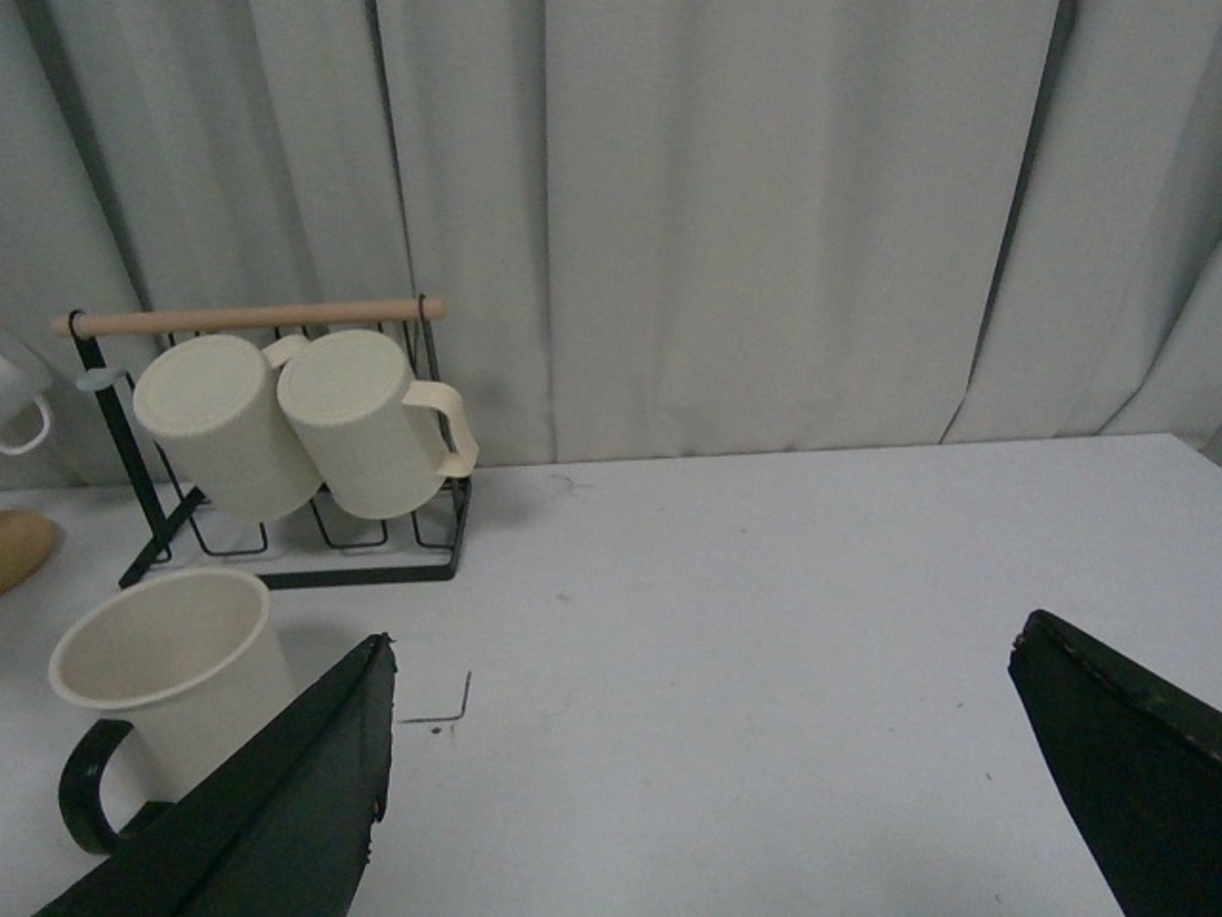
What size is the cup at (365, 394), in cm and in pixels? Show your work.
Physical size ≈ 11.7 cm
Opposite edges: (330, 334), (427, 499)
Size in pixels = √((427 - 330)² + (499 - 334)²) = 191 px
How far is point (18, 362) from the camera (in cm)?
50.8
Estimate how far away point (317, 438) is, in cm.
42.8
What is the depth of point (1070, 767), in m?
0.088
